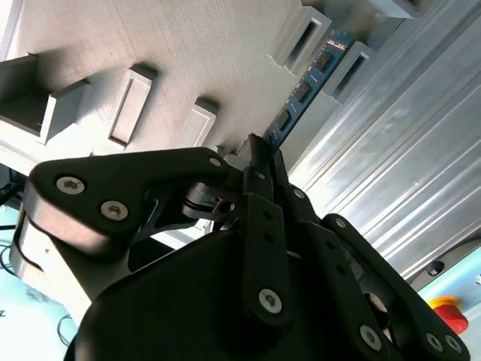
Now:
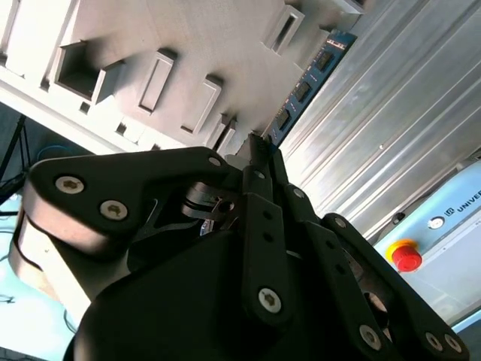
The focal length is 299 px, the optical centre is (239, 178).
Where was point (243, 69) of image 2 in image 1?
[245, 90]
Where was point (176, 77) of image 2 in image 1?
[156, 100]
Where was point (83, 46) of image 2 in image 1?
[32, 61]
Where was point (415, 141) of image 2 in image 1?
[461, 176]
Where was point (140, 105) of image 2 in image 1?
[110, 137]
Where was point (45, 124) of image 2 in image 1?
out of view
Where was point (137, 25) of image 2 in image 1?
[102, 34]
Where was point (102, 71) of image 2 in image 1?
[51, 97]
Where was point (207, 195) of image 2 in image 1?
moved
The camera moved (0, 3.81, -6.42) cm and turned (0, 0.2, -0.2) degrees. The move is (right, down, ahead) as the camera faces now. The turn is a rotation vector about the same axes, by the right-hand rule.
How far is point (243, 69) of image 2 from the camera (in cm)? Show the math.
Match in image 1: (245, 90)
Lens distortion: small
Corrected for the turn = (245, 90) rotated by (0, -0.2, 0.2) degrees = (244, 90)
Shift in y = 90 - 69 = 21 px
Pixels from centre = 90 - 178 = -88 px
Depth = (focal length * move down - pixels from centre * move ahead) / shift = (299 * 3.81 - (-88) * (-6.42)) / 21 = (1139.19 - 564.96) / 21 = 574.23 / 21 = 27.3 cm
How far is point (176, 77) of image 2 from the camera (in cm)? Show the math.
Match in image 1: (156, 100)
Lens distortion: small
Corrected for the turn = (156, 100) rotated by (0, -0.2, 0.2) degrees = (155, 100)
Shift in y = 100 - 77 = 23 px
Pixels from centre = 100 - 178 = -78 px
Depth = (focal length * move down - pixels from centre * move ahead) / shift = (299 * 3.81 - (-78) * (-6.42)) / 23 = (1139.19 - 500.76) / 23 = 638.43 / 23 = 27.8 cm
